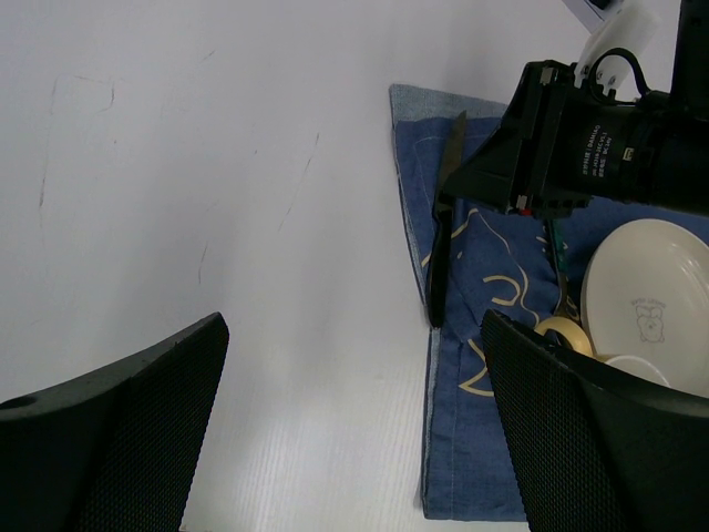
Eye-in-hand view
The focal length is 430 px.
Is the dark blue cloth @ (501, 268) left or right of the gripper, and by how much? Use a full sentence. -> The lateral move that lines the hand up with the dark blue cloth @ (501, 268) is 4.8 inches right.
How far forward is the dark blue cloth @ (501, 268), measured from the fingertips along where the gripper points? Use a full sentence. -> Ignoring sideways offset, the dark blue cloth @ (501, 268) is ahead of the fingertips along the approach axis by 5.8 inches.
